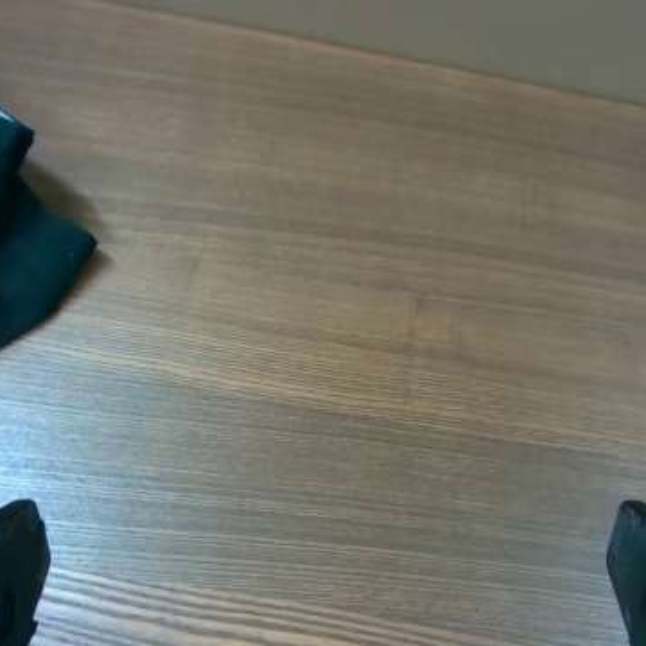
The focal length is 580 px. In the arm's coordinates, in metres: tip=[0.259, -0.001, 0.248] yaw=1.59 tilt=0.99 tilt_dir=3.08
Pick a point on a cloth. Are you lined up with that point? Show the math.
Cloth: pixel (15, 252)
Spot straight below the gripper: (270, 622)
Error right in the picture ~ -0.183 m
Error up in the picture ~ 0.213 m
Picture right, in the arm's axes = (cos(yaw), sin(yaw)) = (cos(1.59), sin(1.59)) = (-0.019, 1.000)
Picture up, in the arm's axes = (-sin(yaw), cos(yaw)) = (-1.000, -0.019)
Move = error right * picture right + error up * picture up = -0.183 * (-0.019, 1.000) + 0.213 * (-1.000, -0.019) = (-0.210, -0.187) m
New position = tip + move = (0.259, -0.001) + (-0.210, -0.187) = (0.049, -0.188) m
Distance to move = sqrt((-0.210)**2 + (-0.187)**2) = 0.281 m
Lined up (within 0.02 m)? 0.281 >= 0.02, so no
